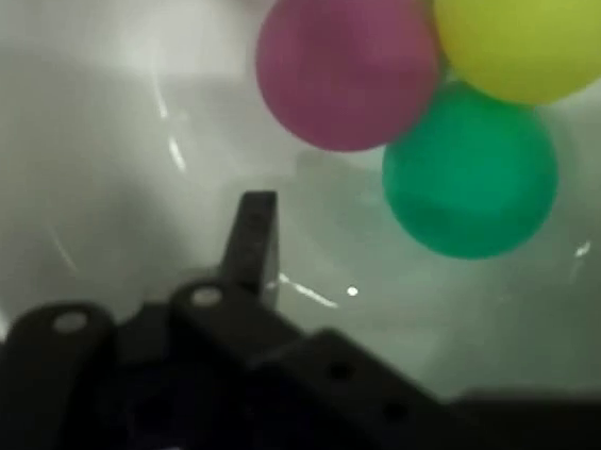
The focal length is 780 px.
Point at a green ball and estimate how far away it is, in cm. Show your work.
Position in the image: (469, 171)
Edges: (416, 123), (536, 231)
Span in pixels = sqrt((536 - 416)^2 + (231 - 123)^2) = 161 px
Real span: about 3.7 cm
Distance from the camera = focal length * real span / span in pixels = 780 * 3.7 / 161 = 17.9 cm
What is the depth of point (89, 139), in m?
0.182
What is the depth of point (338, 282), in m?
0.217
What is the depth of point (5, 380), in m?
0.097
